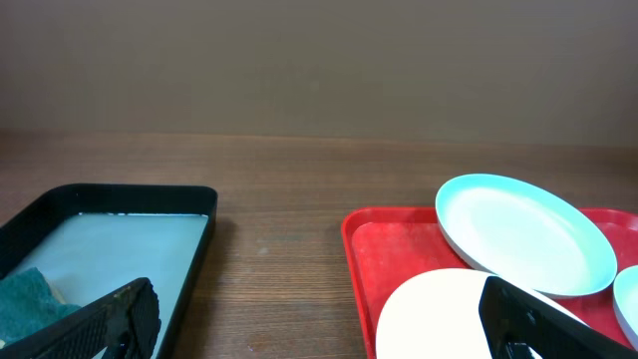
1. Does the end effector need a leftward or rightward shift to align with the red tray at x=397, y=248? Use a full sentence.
In the photo, the red tray at x=397, y=248 is found to the right of the gripper.
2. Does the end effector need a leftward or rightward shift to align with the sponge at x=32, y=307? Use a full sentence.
In the photo, the sponge at x=32, y=307 is found to the left of the gripper.
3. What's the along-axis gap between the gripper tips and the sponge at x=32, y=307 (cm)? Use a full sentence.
Along the gripper's pointing direction, the sponge at x=32, y=307 lies ahead of the fingertips by 10.2 centimeters.
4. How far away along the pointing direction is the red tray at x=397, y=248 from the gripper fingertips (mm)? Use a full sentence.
Only counting the approach direction, the red tray at x=397, y=248 is forward of the fingertip plane by 221 millimeters.
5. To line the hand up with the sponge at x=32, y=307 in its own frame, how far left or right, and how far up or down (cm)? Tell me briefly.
Go 21.5 centimeters left and 11.9 centimeters down.
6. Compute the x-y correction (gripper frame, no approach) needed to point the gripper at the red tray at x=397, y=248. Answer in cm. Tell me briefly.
The gripper should go 8.7 centimeters right and 15.6 centimeters down.
